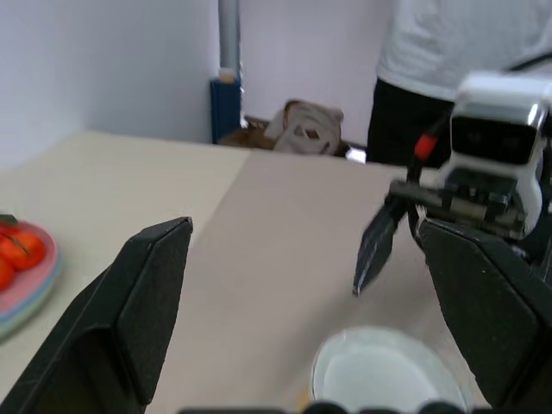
Q1. Length of the straight line joining the spot at pixel (x=138, y=373) and the spot at pixel (x=517, y=320) (centimeters)? A rough figure will do.
A1. 7cm

Q2. how far away is the spot at pixel (x=55, y=260) from the camera in this shot
Measure in centimeters. A rough figure will do.
A2. 35cm

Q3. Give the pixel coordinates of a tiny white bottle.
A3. I don't see a tiny white bottle.

Q4. Point to the person.
A4. (x=458, y=42)

